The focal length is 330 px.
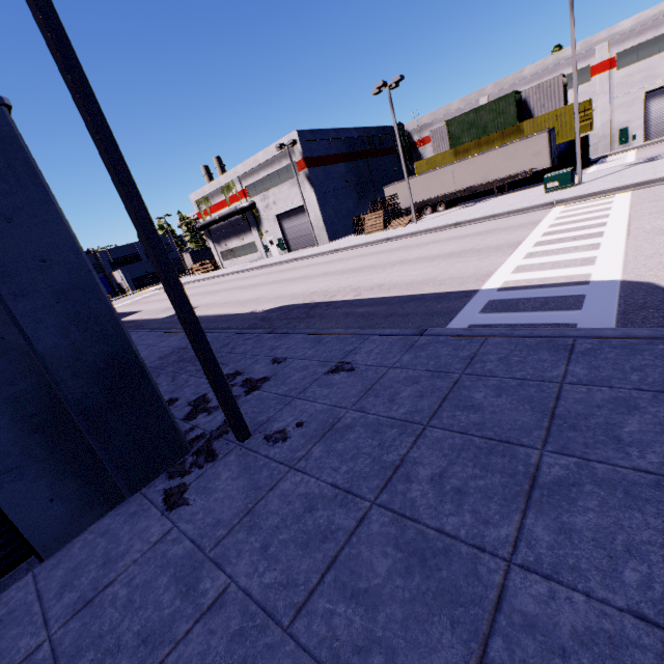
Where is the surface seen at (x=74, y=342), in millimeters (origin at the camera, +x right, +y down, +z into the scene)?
(-3209, 136, 4133)

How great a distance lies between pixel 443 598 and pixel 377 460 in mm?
1553

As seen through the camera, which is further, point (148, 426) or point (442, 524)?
point (148, 426)

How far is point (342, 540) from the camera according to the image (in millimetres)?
3059

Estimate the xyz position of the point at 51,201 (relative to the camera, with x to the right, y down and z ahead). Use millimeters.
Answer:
(-3353, -1556, 3967)

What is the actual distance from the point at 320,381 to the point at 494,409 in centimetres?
304

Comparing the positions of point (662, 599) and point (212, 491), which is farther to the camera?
point (212, 491)

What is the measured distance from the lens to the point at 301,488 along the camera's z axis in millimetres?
3812

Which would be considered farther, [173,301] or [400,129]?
[400,129]

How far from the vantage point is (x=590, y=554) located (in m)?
2.38

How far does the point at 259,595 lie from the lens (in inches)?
111

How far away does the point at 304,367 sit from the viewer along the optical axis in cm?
693

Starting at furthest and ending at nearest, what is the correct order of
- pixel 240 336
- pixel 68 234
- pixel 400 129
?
pixel 400 129, pixel 240 336, pixel 68 234

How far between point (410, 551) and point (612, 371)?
333 cm

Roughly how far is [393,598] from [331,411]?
2764 mm

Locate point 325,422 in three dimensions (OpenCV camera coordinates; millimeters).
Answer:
(-99, 1332, 4871)

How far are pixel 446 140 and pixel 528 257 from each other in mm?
33095

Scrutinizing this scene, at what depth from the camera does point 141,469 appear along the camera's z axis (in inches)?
185

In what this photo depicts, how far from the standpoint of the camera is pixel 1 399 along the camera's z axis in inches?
150

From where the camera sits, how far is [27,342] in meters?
3.85

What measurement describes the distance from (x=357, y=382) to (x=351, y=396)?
1.42 ft

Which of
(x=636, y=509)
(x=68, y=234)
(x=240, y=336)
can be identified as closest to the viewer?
(x=636, y=509)

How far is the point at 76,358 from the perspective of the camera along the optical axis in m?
4.15
